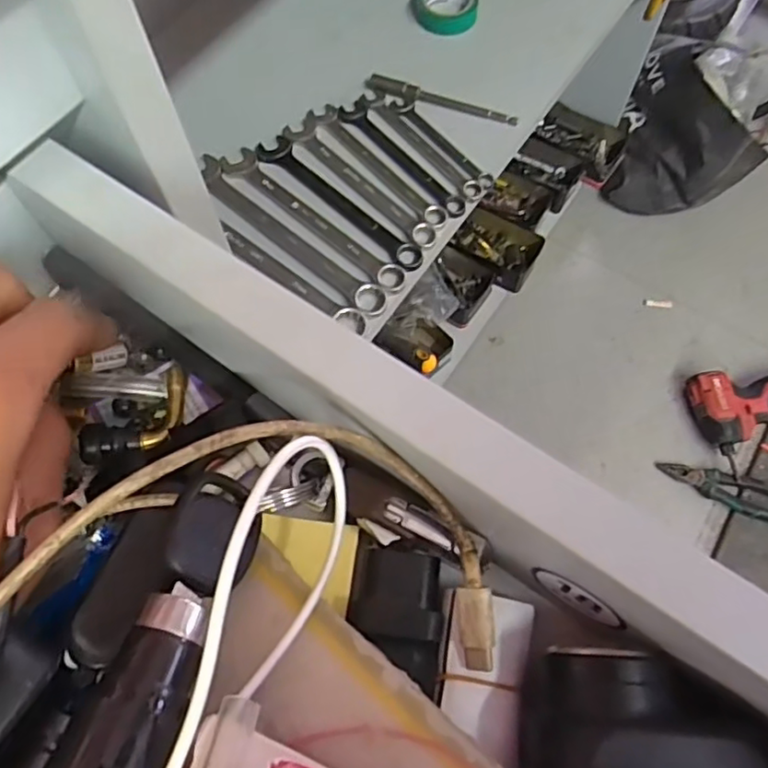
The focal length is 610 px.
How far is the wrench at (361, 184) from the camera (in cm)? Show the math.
Edge pixels: (287, 128), (432, 242)
Real size across the line of sight ~ 16.5 cm
Size in pixels = sqrt((432 - 287)**2 + (242 - 128)**2) = 184 px
Distance from the camera = focal length * real size / size in pixels = 610 * 16.5 / 184 = 54.7 cm
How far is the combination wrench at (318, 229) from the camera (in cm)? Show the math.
Edge pixels: (225, 160), (394, 294)
Real size across the line of sight ~ 18.7 cm
Size in pixels = sqrt((394 - 225)**2 + (294 - 160)**2) = 216 px
Distance from the camera = focal length * real size / size in pixels = 610 * 18.7 / 216 = 52.8 cm
